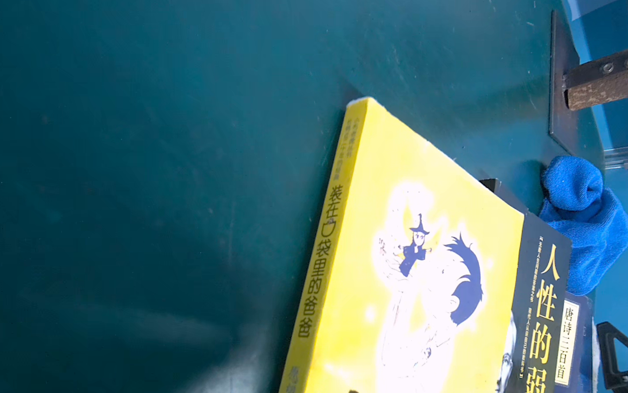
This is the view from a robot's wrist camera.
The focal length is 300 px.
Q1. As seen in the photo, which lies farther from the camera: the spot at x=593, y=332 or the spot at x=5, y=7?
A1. Probably the spot at x=593, y=332.

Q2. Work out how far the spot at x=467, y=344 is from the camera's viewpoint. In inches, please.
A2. It's 6.1 inches away.

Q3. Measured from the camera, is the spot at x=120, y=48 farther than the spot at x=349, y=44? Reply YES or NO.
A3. NO

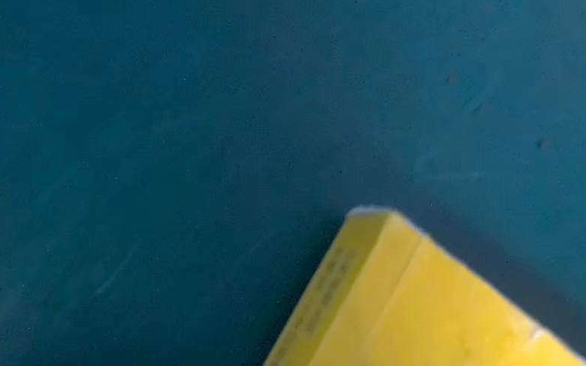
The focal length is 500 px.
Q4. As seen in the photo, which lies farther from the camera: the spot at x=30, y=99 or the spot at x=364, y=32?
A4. Probably the spot at x=364, y=32.

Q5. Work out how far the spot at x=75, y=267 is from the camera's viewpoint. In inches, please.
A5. It's 3.4 inches away.

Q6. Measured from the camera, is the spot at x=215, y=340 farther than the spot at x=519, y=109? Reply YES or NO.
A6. NO

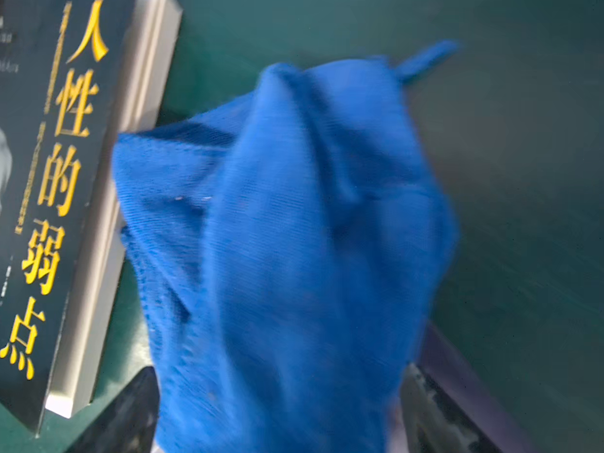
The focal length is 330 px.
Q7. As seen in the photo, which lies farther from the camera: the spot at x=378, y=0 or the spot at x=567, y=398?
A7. Probably the spot at x=378, y=0.

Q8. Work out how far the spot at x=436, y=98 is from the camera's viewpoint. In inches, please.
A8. It's 6.3 inches away.

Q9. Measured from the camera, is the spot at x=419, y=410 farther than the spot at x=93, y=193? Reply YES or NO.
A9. NO

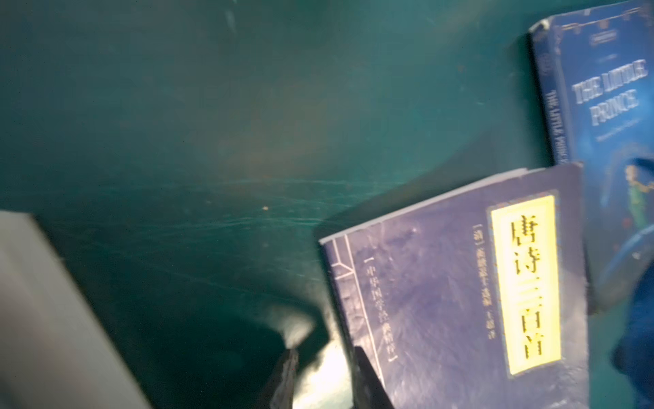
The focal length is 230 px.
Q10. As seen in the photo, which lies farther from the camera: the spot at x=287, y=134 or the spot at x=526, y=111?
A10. Probably the spot at x=526, y=111.

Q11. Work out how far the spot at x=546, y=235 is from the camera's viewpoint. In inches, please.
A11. It's 4.5 inches away.

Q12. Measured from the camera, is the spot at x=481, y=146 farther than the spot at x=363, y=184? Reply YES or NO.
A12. YES

